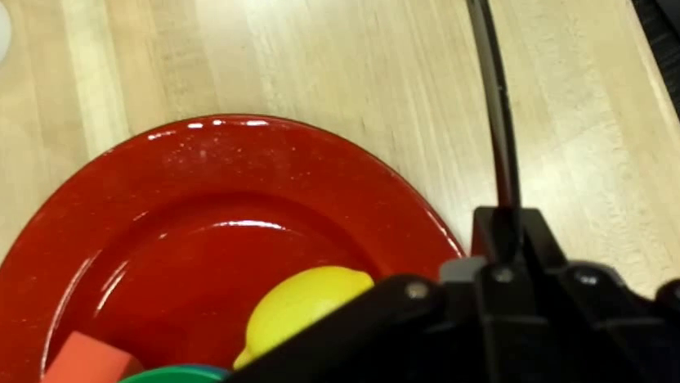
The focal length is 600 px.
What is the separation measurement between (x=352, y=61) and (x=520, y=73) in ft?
0.277

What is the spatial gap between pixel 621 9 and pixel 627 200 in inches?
3.60

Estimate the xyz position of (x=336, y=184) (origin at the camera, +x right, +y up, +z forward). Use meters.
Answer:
(-0.001, 0.003, 0.294)

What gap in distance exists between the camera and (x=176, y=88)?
334 millimetres

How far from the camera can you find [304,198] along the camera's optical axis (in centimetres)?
29.6

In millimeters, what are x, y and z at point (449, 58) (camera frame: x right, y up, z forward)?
(54, 66, 292)

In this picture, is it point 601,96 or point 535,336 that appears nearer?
point 535,336

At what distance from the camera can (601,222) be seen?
0.855 feet

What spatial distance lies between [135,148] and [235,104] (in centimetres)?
5.4

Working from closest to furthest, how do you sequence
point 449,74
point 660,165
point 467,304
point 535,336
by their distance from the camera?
point 535,336 → point 467,304 → point 660,165 → point 449,74

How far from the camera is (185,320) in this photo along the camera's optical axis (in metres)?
0.312

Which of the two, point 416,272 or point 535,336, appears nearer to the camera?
point 535,336

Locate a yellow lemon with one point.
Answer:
(300, 301)

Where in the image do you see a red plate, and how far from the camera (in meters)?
(248,162), 0.302 meters

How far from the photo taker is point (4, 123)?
0.364 m

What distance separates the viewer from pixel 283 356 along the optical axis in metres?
0.100

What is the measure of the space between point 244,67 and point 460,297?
230 millimetres

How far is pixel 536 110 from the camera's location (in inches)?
10.87

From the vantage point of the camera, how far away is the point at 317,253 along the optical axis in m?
0.296
